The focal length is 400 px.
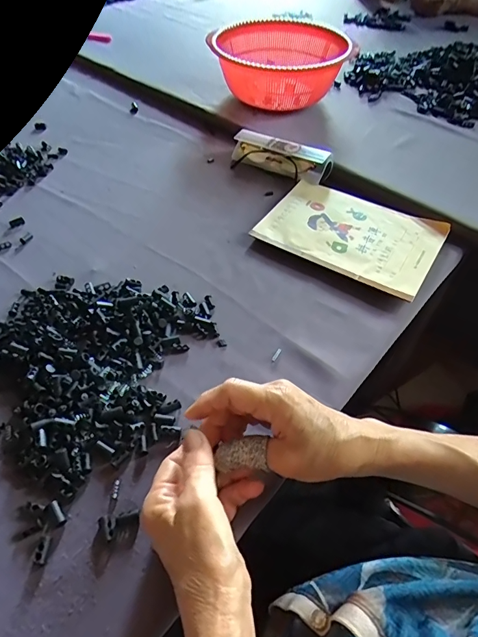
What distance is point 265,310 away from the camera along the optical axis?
44.6 centimetres

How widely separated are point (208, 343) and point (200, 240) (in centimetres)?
16.8

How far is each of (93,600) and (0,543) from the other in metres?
0.084

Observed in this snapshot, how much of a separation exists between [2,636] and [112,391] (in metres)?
0.181

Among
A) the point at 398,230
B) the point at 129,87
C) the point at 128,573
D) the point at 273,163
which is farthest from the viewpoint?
the point at 129,87

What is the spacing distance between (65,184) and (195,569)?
0.556m

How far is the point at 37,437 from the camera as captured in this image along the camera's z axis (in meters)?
0.333

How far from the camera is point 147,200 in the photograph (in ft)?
1.879

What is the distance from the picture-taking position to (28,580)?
11.10 inches

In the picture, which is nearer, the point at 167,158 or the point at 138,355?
the point at 138,355

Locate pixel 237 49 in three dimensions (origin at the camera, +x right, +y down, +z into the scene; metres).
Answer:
(-0.003, -0.539, 0.807)

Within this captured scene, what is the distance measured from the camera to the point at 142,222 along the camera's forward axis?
1.772 ft

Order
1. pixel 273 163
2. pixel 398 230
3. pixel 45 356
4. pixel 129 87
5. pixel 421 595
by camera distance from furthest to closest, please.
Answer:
1. pixel 129 87
2. pixel 273 163
3. pixel 398 230
4. pixel 45 356
5. pixel 421 595

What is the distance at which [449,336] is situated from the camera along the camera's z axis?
60.9 cm

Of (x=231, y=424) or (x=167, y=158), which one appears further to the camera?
(x=167, y=158)

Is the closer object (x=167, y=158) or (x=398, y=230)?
(x=398, y=230)

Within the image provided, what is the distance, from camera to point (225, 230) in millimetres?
528

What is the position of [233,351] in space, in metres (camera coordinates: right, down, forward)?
(-0.006, 0.034, 0.405)

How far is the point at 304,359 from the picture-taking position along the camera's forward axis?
0.401 metres

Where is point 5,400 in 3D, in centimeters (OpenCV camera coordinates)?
(-21.4, 7.6, 36.6)

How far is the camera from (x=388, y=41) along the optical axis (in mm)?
1038

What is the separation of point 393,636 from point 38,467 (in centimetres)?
27.7

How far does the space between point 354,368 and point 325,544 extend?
0.177 m
